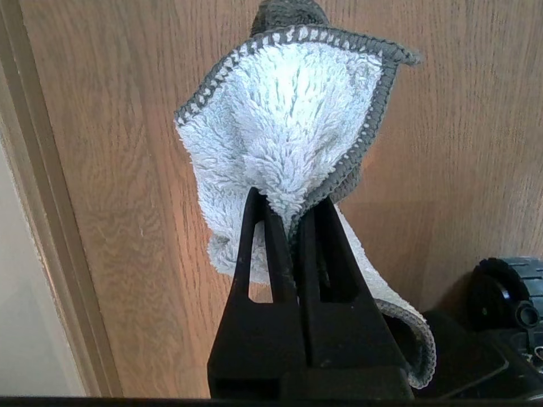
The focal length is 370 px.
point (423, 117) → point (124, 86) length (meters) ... 0.371
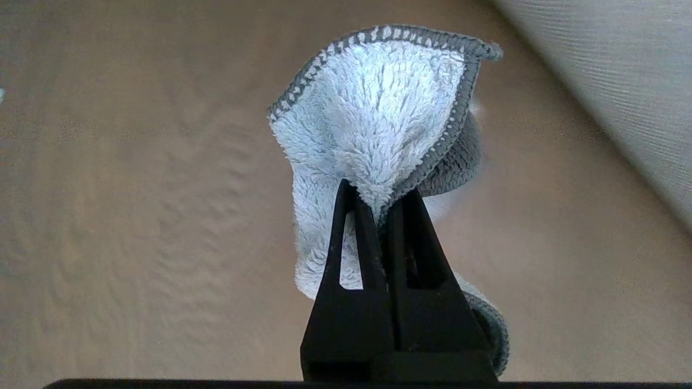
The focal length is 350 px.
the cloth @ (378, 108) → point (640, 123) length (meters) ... 0.213
